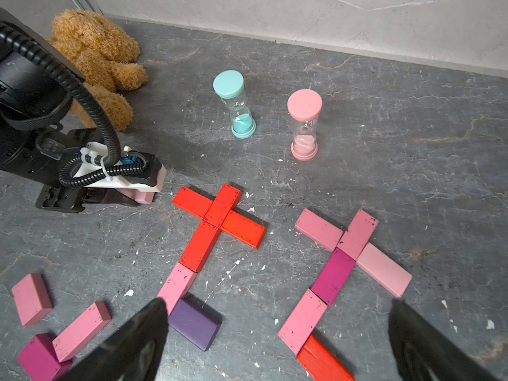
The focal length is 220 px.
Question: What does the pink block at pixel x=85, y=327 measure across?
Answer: 0.032m

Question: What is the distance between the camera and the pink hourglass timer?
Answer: 0.285m

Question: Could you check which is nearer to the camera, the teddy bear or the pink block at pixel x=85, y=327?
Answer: the pink block

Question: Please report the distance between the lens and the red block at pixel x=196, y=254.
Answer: 0.304m

